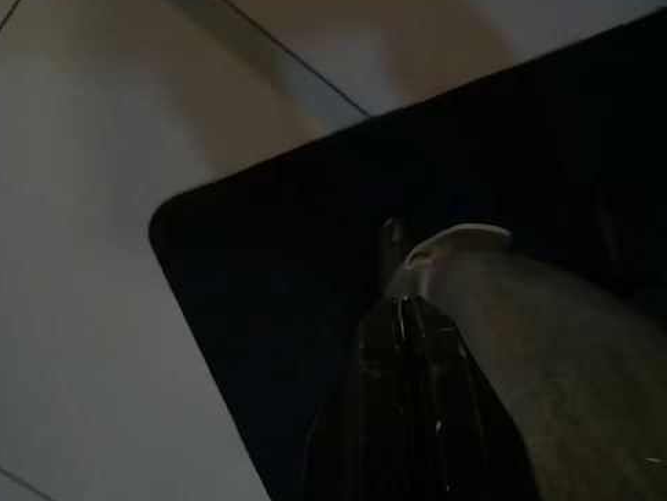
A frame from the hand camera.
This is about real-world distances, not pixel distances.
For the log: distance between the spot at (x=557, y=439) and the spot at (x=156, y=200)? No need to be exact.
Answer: Roughly 58 centimeters in a straight line.
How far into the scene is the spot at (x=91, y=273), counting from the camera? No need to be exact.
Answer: I'd estimate 62 centimeters.
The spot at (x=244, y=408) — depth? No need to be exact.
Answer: It's 65 centimeters away.
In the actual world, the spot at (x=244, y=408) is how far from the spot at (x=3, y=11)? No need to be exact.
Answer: Best guess: 50 centimeters.
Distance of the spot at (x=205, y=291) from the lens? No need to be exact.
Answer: I'd say 63 centimeters.
